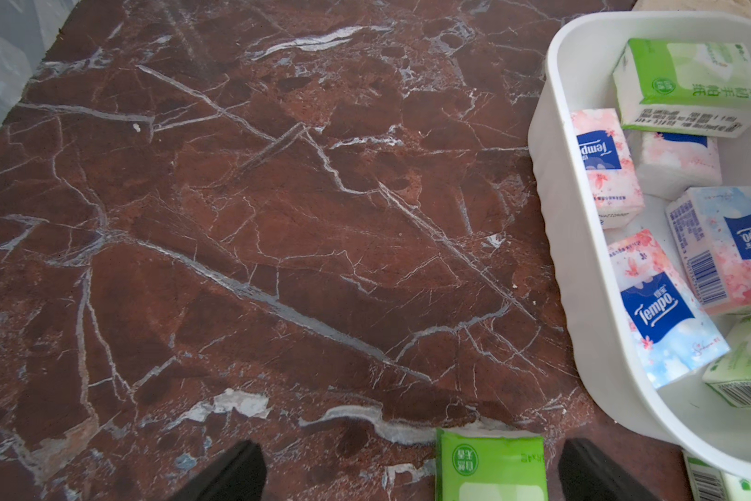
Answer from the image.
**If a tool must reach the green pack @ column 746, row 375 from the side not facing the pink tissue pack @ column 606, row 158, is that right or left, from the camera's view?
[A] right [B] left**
A

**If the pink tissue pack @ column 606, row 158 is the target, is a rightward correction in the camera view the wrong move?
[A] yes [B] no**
B

